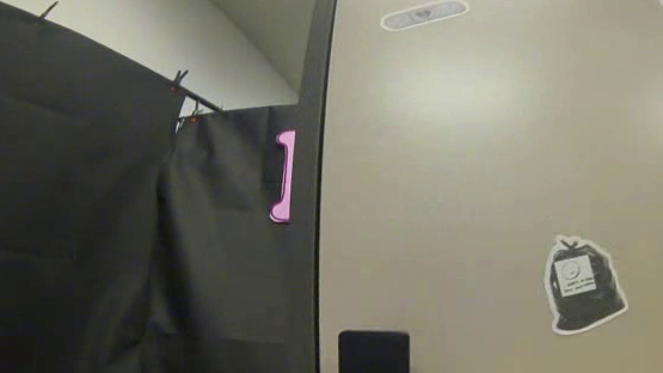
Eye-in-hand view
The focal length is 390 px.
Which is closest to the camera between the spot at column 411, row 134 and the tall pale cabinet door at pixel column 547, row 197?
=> In this photo, of the spot at column 411, row 134 and the tall pale cabinet door at pixel column 547, row 197, the one closer to the camera is the tall pale cabinet door at pixel column 547, row 197.
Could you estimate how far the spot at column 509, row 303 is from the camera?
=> The spot at column 509, row 303 appears at a camera distance of 15.0 cm.
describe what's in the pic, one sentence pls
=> A large beige panel with a garbage bag sticker fills the right side, with a pink handle-like part at its left edge and dark sheeting hung from a rod in front of a pale wall.
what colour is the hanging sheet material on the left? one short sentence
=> The hanging sheet material is black.
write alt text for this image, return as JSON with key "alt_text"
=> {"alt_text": "Pale upright panel with a trash bag sticker, next to dark hanging sheets and a pink handle-shaped piece"}
